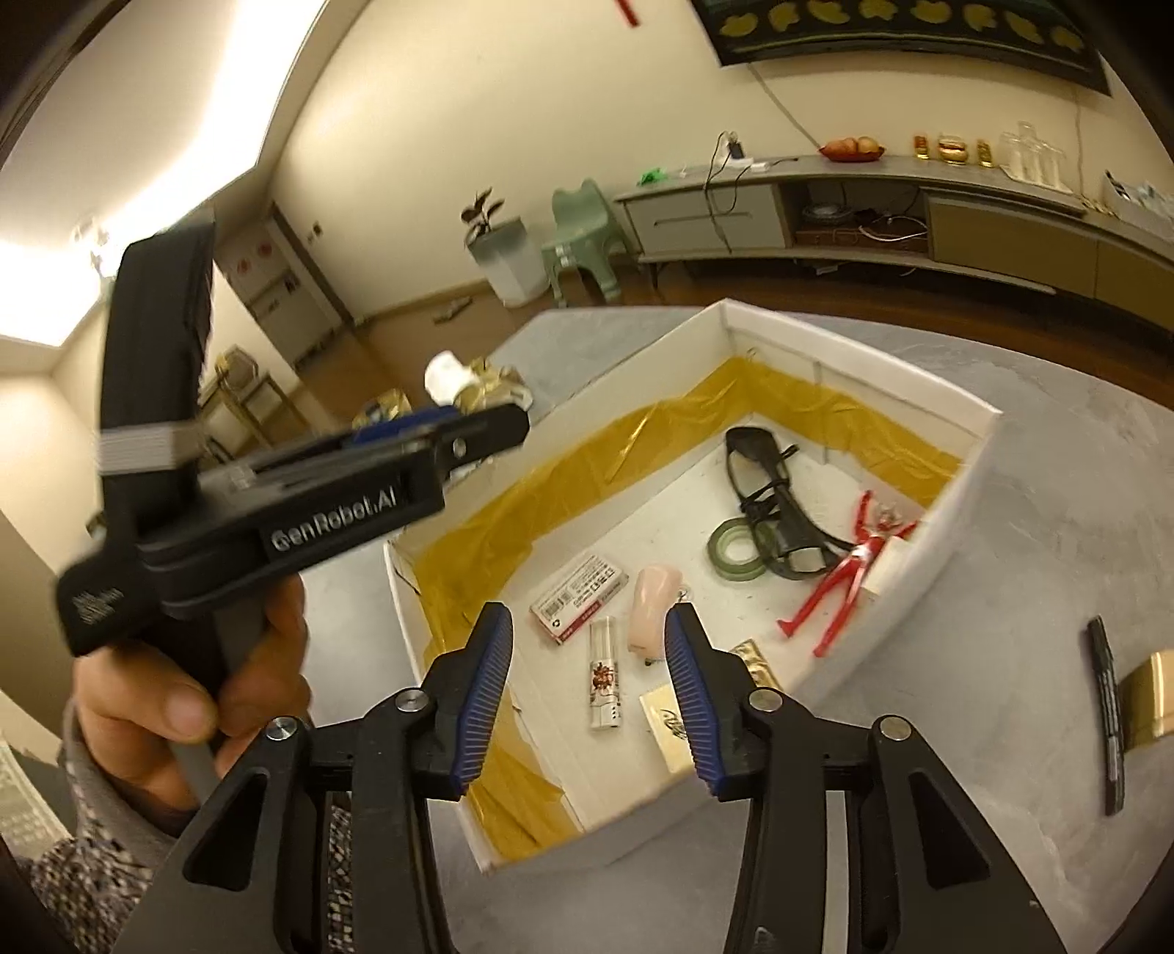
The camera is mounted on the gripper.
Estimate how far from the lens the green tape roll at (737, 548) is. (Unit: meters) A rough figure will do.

Approx. 0.30m.

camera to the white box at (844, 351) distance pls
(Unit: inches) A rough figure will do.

Approx. 9in.

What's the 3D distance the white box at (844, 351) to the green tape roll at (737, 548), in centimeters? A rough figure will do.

Approx. 15cm.

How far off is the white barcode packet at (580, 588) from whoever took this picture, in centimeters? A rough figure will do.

Approx. 33cm.

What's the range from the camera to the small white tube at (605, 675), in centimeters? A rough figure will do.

Approx. 28cm.

